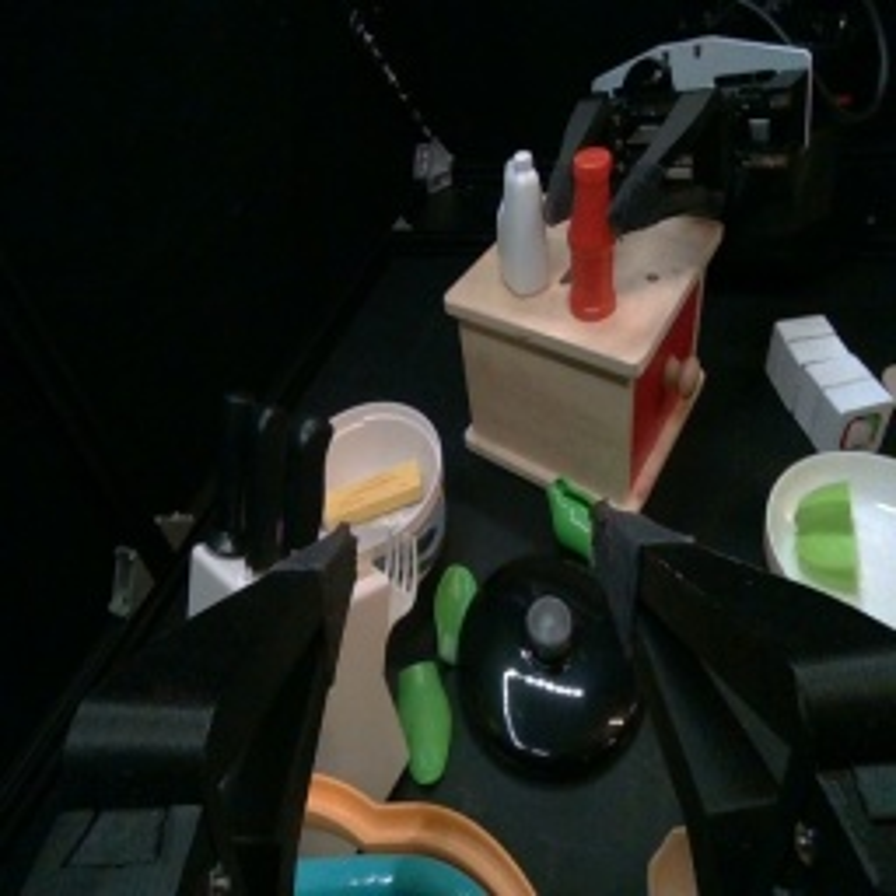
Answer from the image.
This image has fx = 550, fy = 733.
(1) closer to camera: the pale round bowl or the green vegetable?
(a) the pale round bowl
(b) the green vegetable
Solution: b
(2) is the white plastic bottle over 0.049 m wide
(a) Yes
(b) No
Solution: b
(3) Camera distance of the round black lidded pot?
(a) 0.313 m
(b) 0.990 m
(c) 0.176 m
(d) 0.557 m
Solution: a
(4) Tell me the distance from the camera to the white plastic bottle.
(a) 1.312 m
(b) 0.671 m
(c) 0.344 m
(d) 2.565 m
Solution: c
